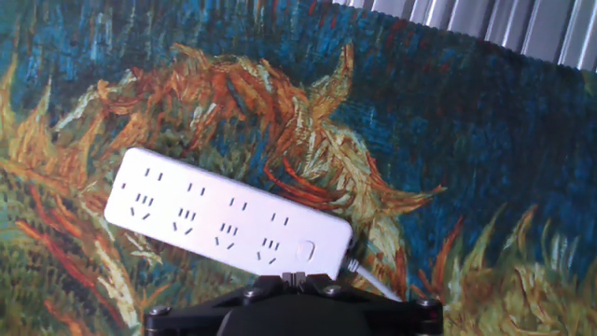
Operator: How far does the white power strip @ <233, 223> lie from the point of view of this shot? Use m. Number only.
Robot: 0.386
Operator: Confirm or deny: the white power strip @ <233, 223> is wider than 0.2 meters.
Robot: no
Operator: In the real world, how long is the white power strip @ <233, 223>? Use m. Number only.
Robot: 0.272
